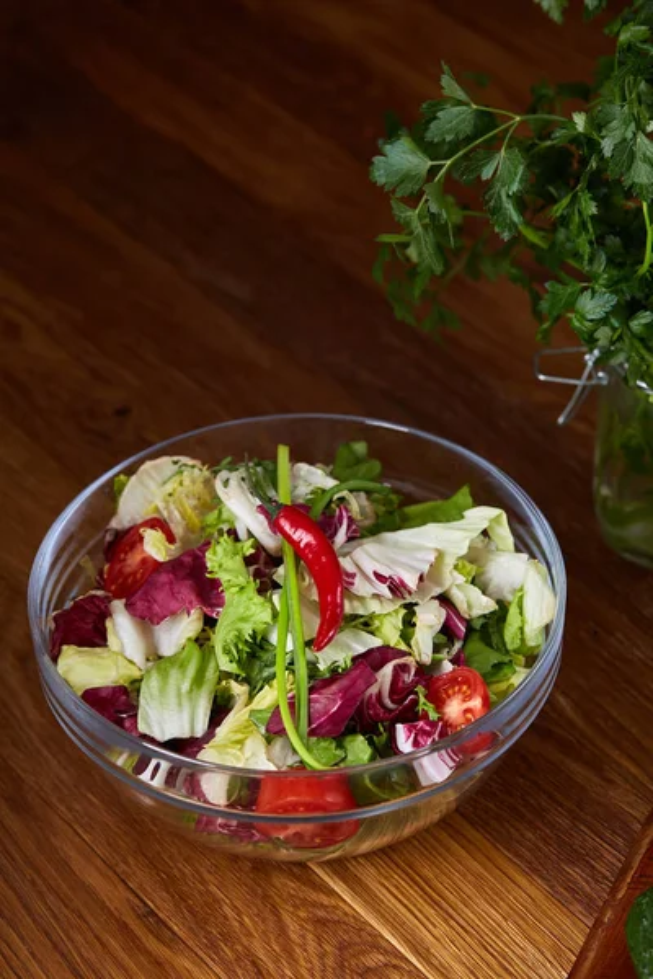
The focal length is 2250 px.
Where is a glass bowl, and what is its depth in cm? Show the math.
Position in the image: (376, 782)
Opposite edges: (72, 738), (562, 562)
Span in the image = √((562 − 72)² + (738 − 562)²) = 521 px
Actual span ≈ 21.9 cm
Distance = focal length × actual span / span in the image = 2250 × 21.9 / 521 = 94.6 cm
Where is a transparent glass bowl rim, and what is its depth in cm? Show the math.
Position in the image: (351, 770)
Opposite edges: (28, 614), (562, 599)
Span in the image = √((562 − 28)² + (614 − 599)²) = 534 px
Actual span ≈ 22.7 cm
Distance = focal length × actual span / span in the image = 2250 × 22.7 / 534 = 95.6 cm
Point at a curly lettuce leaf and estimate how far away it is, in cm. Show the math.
Position in the image: (417, 552)
Opposite edges: (345, 578), (506, 521)
Span in the image = √((506 − 345)² + (578 − 521)²) = 171 px
Actual span ≈ 7.4 cm
Distance = focal length × actual span / span in the image = 2250 × 7.4 / 171 = 97.4 cm
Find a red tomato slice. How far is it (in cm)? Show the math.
Position in the image: (307, 801)
Opposite edges: (257, 801), (358, 821)
Span in the image = √((358 − 257)² + (821 − 801)²) = 103 px
Actual span ≈ 4.2 cm
Distance = focal length × actual span / span in the image = 2250 × 4.2 / 103 = 91.7 cm
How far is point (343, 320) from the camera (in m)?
1.265
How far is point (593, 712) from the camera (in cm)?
105.2
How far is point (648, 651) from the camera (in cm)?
108.0
